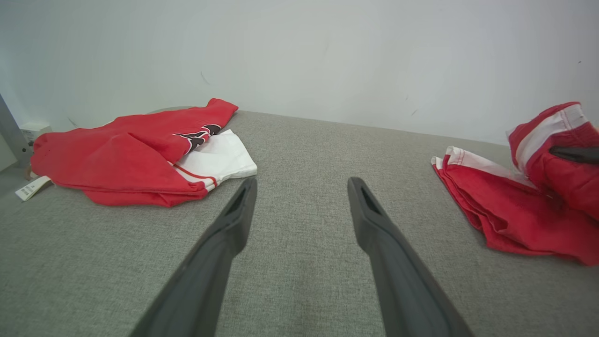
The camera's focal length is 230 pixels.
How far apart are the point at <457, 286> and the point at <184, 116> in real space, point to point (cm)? The distance is about 40.1 cm.
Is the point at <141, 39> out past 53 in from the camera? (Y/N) N
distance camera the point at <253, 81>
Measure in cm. Roughly 57.7 cm from the viewpoint.
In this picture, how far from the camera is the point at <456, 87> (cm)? The point at <456, 87> sits about 55.6 cm away.
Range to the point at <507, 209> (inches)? It's 9.0 in away.
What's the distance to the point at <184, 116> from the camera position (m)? Depth: 0.365 m.
